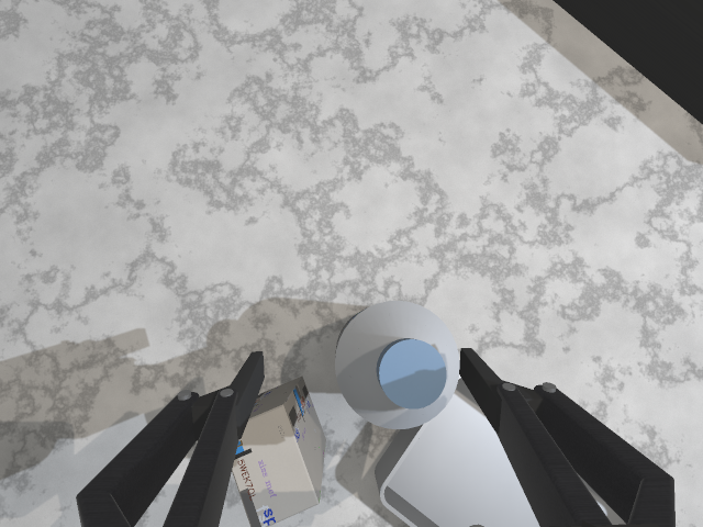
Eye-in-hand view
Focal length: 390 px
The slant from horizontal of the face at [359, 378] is 53 degrees.
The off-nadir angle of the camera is 9 degrees.
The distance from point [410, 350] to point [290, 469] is 3.5 inches.
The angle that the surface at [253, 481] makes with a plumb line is 90 degrees.
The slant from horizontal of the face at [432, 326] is 53 degrees.
